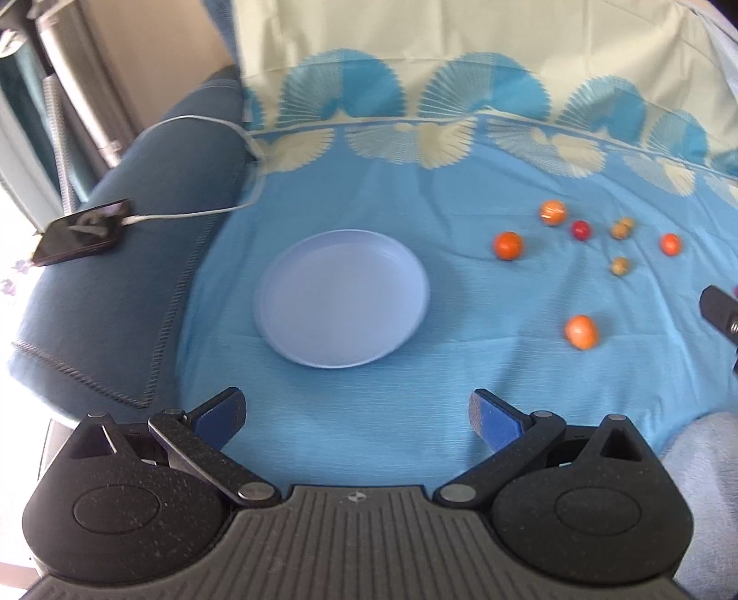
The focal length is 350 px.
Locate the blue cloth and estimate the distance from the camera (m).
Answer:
(461, 369), 0.346 m

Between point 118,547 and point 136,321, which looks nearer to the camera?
point 118,547

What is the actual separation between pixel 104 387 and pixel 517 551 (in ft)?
1.170

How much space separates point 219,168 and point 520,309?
1.628 feet

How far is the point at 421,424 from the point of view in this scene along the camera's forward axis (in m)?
0.320

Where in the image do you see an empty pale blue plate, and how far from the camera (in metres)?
(341, 298), 0.410 metres

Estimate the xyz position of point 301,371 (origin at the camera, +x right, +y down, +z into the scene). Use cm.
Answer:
(-6.3, 6.7, 36.5)

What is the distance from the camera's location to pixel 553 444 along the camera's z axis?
0.078 metres

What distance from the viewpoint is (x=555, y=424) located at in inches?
3.33

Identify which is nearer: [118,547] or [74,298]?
[118,547]

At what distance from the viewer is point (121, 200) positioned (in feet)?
1.076

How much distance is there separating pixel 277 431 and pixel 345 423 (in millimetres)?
71

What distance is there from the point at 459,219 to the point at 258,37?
0.519 m

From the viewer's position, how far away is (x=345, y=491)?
6.1 centimetres

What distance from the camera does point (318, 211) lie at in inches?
20.06

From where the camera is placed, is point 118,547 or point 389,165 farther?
point 389,165

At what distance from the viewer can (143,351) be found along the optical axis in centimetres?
32.6

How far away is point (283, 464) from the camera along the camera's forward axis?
0.313 metres

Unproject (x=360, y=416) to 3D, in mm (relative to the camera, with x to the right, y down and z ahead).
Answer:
(1, 107, 332)
